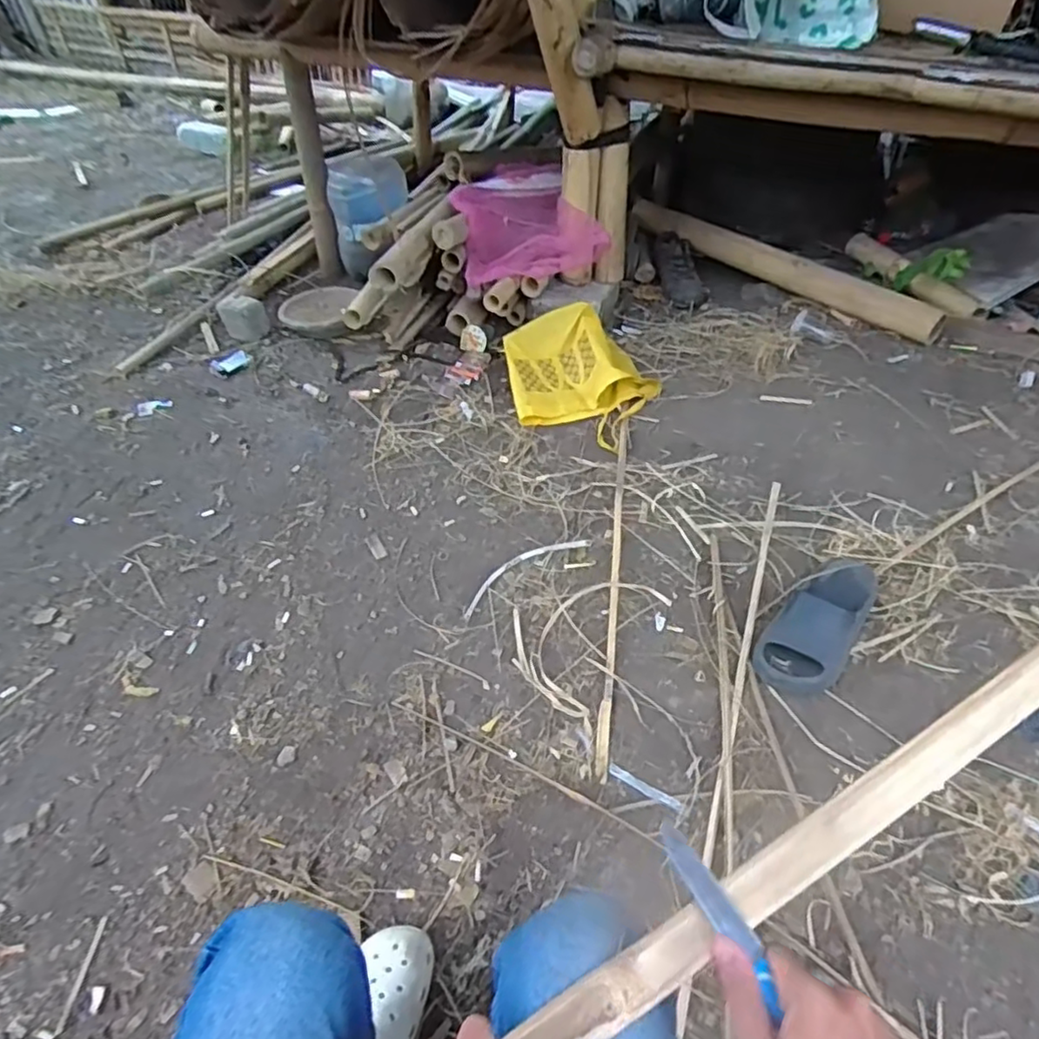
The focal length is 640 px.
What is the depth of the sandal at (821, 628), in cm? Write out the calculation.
Endpoints: (842, 561), (784, 692)
Real span ≈ 23.2 cm
Apparent span = √((842 − 784)² + (692 − 561)²) = 143 px
Depth = focal length × real span ÷ apparent span = 640 × 23.2 ÷ 143 = 103.8 cm
